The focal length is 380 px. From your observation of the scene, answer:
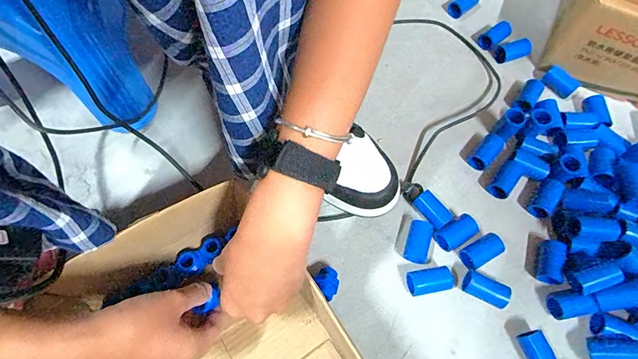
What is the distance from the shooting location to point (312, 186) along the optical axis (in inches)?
10.21

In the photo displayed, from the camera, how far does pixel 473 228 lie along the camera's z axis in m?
0.43

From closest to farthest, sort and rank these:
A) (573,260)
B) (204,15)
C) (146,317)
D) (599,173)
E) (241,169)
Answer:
(204,15) < (146,317) < (241,169) < (573,260) < (599,173)

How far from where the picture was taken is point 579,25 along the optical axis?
0.48 meters

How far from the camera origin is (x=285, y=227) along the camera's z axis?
263 millimetres

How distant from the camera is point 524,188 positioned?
477mm

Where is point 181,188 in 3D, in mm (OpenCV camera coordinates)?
(-172, 11, 470)

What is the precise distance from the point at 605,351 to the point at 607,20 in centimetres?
38.0

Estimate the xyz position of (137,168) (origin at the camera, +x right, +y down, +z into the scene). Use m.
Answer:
(-0.230, -0.014, 0.477)

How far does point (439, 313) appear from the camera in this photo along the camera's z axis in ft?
1.36

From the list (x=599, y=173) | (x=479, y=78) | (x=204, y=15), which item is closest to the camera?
(x=204, y=15)

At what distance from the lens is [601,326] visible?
39.7 cm

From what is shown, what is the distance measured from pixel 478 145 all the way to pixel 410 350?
268 mm

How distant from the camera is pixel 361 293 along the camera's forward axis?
0.42 meters

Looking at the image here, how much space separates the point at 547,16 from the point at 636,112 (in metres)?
0.20

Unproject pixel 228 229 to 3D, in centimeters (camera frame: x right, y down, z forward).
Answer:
(-9.7, 5.3, 40.3)

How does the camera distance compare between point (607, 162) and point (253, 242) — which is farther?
point (607, 162)

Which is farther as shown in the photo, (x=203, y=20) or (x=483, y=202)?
(x=483, y=202)

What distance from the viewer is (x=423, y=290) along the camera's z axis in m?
0.41

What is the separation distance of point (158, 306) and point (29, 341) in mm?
84

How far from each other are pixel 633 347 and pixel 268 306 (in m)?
0.37

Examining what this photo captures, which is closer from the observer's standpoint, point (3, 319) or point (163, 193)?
point (3, 319)

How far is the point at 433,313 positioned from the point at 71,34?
48.2cm
